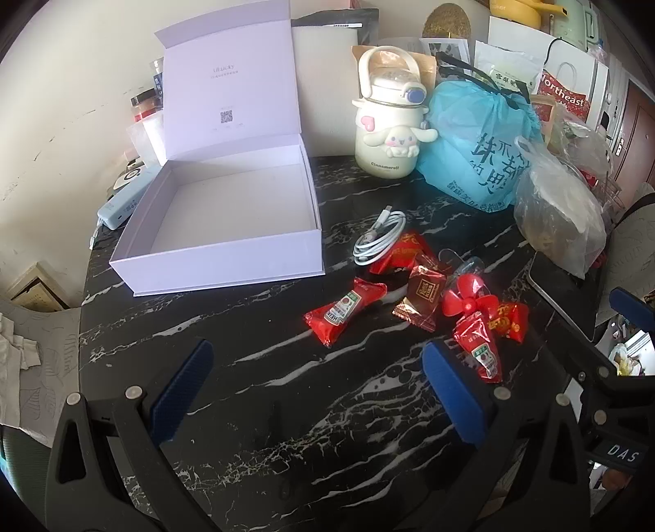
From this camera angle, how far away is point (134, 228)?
0.244 metres

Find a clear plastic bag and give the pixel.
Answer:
(556, 213)

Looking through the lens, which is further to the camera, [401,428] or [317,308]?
[317,308]

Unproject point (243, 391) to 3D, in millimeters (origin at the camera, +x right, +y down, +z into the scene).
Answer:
(-61, 104, 178)

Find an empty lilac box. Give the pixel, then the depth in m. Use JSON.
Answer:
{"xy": [229, 213], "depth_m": 0.313}

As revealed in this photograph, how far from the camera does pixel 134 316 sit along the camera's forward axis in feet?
0.720

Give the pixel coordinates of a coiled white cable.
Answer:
[379,240]

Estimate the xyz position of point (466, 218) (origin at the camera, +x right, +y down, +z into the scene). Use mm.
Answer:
(203, -62, 302)

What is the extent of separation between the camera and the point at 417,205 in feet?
1.045

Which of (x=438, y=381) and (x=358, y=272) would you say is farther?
(x=358, y=272)

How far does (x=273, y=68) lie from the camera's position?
30.0cm

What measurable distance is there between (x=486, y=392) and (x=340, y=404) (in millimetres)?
133

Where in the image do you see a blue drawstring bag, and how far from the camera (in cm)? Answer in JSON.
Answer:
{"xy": [475, 147], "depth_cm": 23.6}

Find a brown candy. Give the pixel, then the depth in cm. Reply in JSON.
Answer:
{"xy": [422, 295], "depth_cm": 21.4}

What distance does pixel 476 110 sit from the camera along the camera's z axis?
22.2 centimetres

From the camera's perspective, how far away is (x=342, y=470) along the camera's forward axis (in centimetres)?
13.6

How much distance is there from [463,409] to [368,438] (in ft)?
0.390

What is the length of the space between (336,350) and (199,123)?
1.233 ft

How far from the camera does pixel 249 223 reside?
0.299 metres

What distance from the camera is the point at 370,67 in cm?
25.5

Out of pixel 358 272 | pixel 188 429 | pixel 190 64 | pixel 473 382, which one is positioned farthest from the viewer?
pixel 190 64

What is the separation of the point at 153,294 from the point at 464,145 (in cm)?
40.7

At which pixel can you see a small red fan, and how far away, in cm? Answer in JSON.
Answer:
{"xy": [465, 301], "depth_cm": 19.4}
